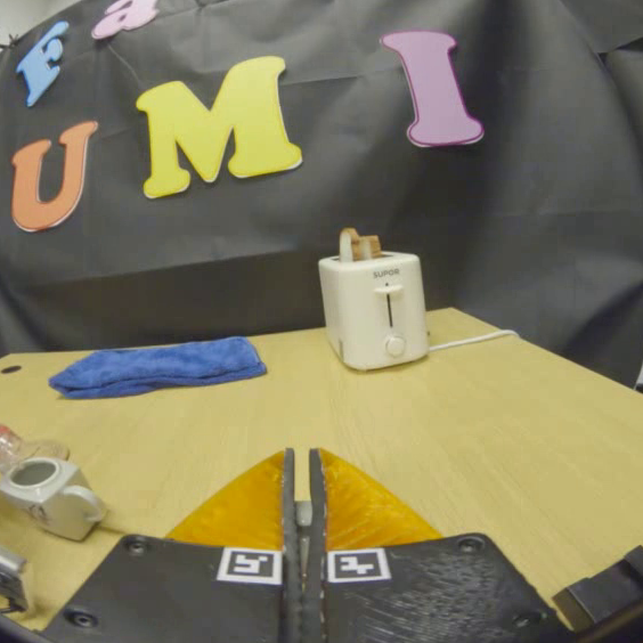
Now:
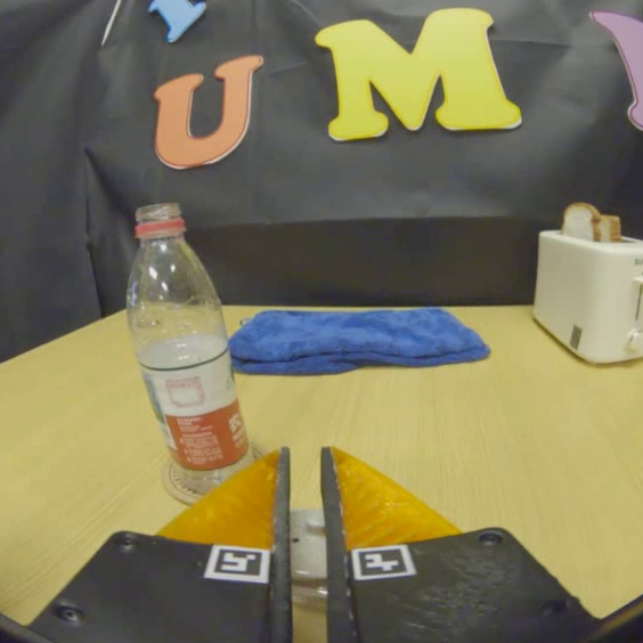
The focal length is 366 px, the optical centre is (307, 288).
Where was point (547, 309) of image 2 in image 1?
[330, 326]
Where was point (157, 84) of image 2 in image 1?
[15, 150]
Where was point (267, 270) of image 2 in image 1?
[103, 317]
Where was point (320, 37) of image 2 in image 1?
[140, 101]
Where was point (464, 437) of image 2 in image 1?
[208, 435]
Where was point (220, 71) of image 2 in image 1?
[64, 137]
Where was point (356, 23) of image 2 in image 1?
[169, 85]
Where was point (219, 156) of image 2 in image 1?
[61, 219]
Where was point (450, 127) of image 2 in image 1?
[240, 175]
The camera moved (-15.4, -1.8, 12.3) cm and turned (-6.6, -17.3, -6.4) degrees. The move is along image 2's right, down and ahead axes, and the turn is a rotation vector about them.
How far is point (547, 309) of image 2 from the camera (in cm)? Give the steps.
Match in image 1: (330, 326)
Lens distortion: too large to triangulate
Depth ≈ 49.8 cm
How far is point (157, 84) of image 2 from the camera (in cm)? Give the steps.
Match in image 1: (15, 150)
Lens distortion: too large to triangulate
Depth ≈ 84.0 cm
